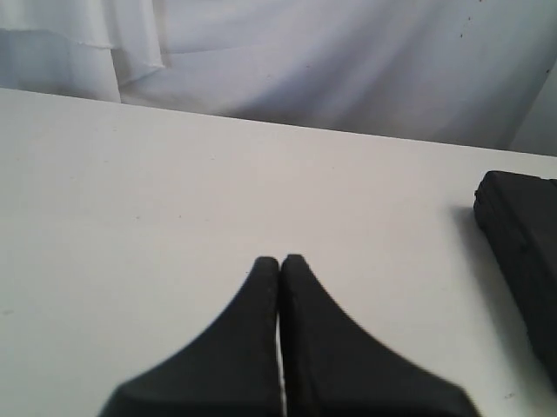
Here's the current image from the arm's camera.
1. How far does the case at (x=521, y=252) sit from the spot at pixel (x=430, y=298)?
Approximately 3.5 in
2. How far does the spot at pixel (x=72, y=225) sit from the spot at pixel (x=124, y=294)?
Approximately 4.6 in
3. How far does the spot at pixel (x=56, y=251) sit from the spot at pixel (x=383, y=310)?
Approximately 11.9 in
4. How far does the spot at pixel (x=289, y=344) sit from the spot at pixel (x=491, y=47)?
Approximately 35.2 in
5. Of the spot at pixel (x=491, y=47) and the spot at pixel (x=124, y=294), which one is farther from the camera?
The spot at pixel (x=491, y=47)
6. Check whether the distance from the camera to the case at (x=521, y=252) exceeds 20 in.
No
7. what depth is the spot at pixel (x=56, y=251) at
Approximately 15.7 in
